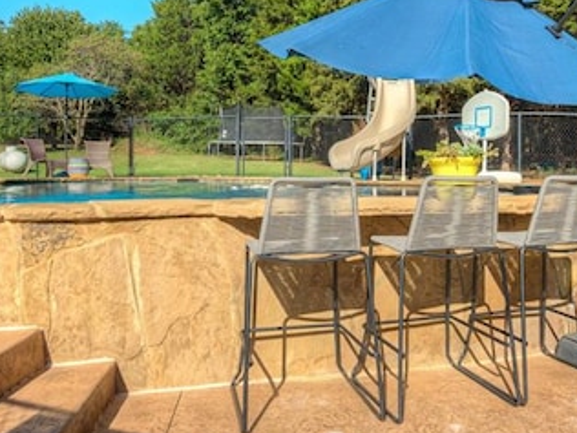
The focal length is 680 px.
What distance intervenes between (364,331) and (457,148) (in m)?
1.44

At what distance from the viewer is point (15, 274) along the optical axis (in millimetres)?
3738

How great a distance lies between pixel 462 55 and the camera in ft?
12.7

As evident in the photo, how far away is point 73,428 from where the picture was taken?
3117 millimetres

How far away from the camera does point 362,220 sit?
13.1 ft

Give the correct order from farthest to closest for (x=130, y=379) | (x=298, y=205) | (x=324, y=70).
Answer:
(x=324, y=70) → (x=130, y=379) → (x=298, y=205)

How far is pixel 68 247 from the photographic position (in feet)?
12.3

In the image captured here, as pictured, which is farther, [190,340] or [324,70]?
[324,70]

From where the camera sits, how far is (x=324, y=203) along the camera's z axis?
10.8 ft

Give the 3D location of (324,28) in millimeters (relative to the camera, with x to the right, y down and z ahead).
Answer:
(255, -1342, 4704)

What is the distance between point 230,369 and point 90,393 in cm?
85

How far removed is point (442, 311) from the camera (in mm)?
4321

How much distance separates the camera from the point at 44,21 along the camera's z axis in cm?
4455

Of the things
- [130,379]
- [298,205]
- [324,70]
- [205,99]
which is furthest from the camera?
[205,99]

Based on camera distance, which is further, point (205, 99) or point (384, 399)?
point (205, 99)

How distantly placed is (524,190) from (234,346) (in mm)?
2747

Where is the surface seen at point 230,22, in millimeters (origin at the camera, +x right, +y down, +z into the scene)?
(-2736, -9297, 31913)

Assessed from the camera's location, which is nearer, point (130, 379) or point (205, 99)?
point (130, 379)

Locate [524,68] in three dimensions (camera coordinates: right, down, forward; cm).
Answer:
(145, -91, 400)

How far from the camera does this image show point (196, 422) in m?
3.48

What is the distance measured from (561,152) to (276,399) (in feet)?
45.2

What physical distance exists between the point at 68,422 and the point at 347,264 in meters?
1.74

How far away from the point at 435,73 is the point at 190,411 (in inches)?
89.4
